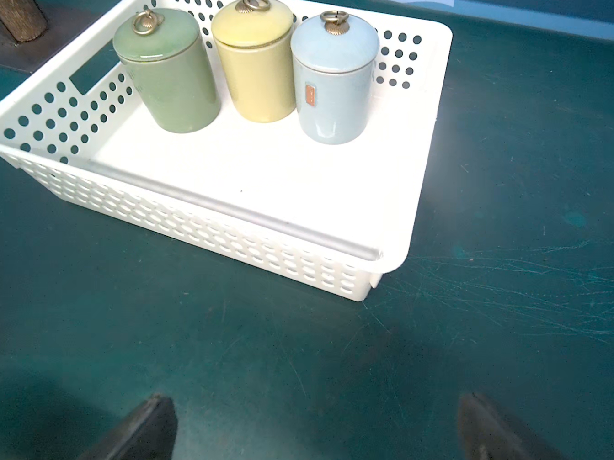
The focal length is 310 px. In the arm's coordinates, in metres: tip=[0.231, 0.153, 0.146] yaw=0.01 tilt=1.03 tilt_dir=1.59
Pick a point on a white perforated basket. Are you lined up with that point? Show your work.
White perforated basket: at (233, 239)
Where the gripper would land if it went straight down: (316, 438)
Offset right in the picture ~ -0.063 m
Offset up in the picture ~ 0.122 m
Picture right, in the arm's axes = (cos(yaw), sin(yaw)) = (cos(0.01), sin(0.01)) = (1.000, 0.010)
Picture up, in the arm's axes = (-sin(yaw), cos(yaw)) = (-0.010, 1.000)
Move = offset right * picture right + offset up * picture up = -0.063 * (1.000, 0.010) + 0.122 * (-0.010, 1.000) = (-0.064, 0.121) m
New position = tip + move = (0.231, 0.153) + (-0.064, 0.121) = (0.167, 0.274) m
Length of the move = sqrt((-0.064)**2 + 0.121**2) = 0.137 m
Lined up (within 0.02 m)? 0.137 >= 0.02, so no
